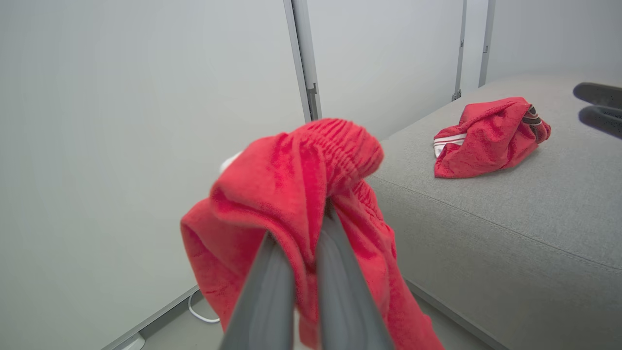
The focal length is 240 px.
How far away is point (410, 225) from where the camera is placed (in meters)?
0.461

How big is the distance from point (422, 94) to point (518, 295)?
1065 mm

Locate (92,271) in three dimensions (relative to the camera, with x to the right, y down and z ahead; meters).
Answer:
(-0.482, 0.231, 0.499)

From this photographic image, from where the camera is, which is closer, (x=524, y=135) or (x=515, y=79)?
(x=524, y=135)

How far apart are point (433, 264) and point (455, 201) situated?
0.435ft

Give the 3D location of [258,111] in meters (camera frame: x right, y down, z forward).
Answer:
(-0.145, -0.155, 0.658)

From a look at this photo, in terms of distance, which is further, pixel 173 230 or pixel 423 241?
pixel 173 230

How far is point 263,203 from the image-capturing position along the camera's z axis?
0.069m

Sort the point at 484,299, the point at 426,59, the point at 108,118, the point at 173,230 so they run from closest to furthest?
the point at 484,299, the point at 108,118, the point at 173,230, the point at 426,59

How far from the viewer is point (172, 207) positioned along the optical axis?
577mm

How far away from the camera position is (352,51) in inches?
32.04

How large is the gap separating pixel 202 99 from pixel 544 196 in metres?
0.681

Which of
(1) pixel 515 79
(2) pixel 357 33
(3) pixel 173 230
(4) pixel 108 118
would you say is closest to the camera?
(4) pixel 108 118

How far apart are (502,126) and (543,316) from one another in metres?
0.291

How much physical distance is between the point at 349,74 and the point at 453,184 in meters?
0.557

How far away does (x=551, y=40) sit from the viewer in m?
0.918

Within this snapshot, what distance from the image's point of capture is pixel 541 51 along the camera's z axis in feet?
3.154

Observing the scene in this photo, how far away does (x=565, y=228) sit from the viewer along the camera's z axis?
31.0 centimetres

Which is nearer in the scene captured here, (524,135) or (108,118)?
(524,135)

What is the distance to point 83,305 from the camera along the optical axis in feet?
1.651

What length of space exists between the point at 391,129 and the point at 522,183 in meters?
0.749

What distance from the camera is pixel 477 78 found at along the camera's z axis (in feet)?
4.119

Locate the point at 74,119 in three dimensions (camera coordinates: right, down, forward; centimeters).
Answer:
(-43.9, -8.9, 42.0)
